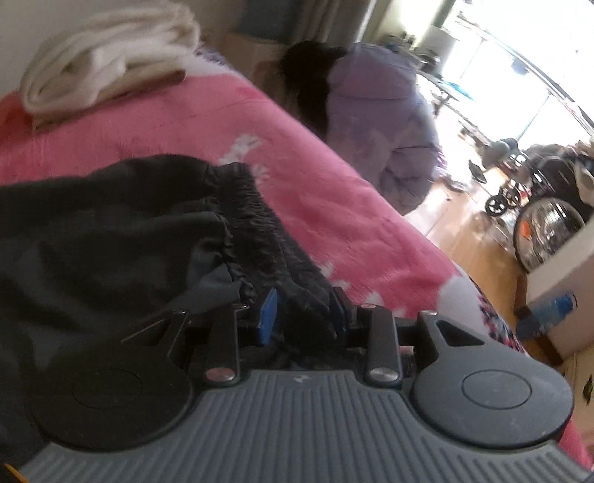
<question>What's the z-distance of the spot at pixel (129, 253) from the camera in millimeters? Tell me briefly.</question>
<answer>It's about 161mm away.</answer>
<question>Between the spot at pixel (144, 440) and the spot at pixel (265, 47), which is nearer the lens? Tell me briefly.</question>
<answer>The spot at pixel (144, 440) is the nearer one.</answer>
<question>Find the distance between the spot at pixel (129, 253) and the spot at pixel (506, 156). (Unit: millimeters) Tell me briefly.</question>
<answer>roughly 1886mm</answer>
<question>whether the spot at pixel (204, 420) is farther from the viewer than the spot at pixel (331, 54)
Answer yes or no.</question>
<answer>no</answer>
<question>Which is the closer of the two, the spot at pixel (506, 156) or the spot at pixel (182, 315)? Tell me briefly.</question>
<answer>That would be the spot at pixel (182, 315).</answer>
<question>Please estimate how far the spot at pixel (331, 54) lies from the spot at pixel (144, 440). (Unit: millimeters) Tell me briefly.</question>
<answer>Close to 853mm.</answer>
